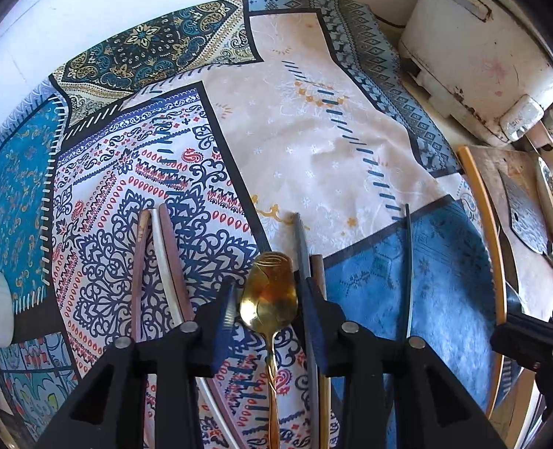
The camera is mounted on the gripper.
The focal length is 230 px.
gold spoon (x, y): <269, 292>
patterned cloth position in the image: <306, 138>
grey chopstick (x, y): <303, 256>
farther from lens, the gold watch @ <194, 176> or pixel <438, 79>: Not in frame
